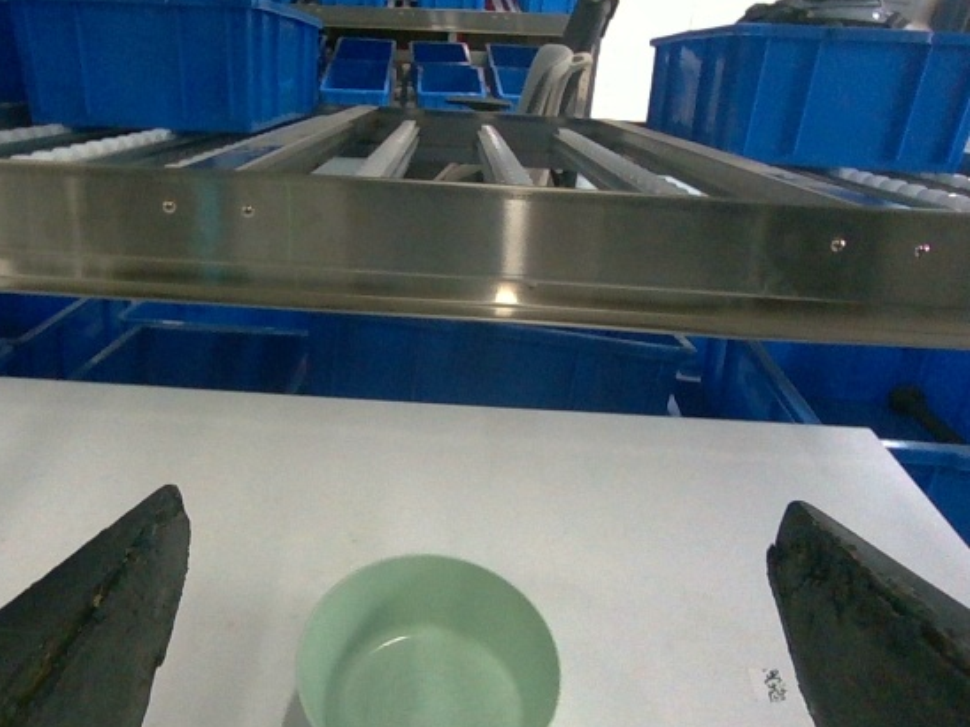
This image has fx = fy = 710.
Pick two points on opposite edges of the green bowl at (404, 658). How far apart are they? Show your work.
Actual size: about 12.2 cm
Edges: (296, 658), (558, 658)
Size in the image = 558 - 296 = 262 px
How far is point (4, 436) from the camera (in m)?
0.53
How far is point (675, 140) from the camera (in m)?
0.95
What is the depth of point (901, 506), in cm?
49.9
